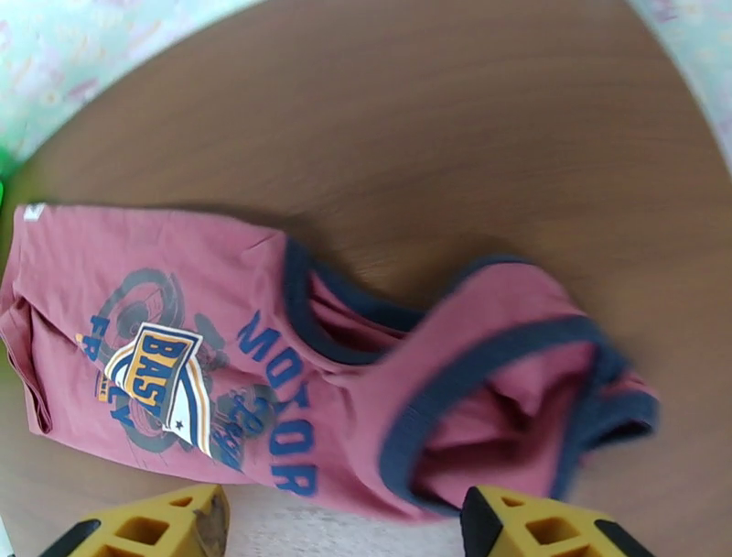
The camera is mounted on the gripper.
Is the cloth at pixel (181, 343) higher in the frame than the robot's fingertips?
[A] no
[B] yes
B

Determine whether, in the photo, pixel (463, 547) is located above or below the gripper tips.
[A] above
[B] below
B

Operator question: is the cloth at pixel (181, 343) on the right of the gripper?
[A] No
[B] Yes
A

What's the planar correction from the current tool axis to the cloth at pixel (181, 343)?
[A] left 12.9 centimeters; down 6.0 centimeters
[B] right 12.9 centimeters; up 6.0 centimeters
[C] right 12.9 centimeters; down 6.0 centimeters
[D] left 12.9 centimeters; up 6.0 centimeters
A

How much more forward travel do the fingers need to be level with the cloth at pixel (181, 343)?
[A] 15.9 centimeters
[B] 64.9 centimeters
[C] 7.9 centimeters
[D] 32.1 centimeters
A

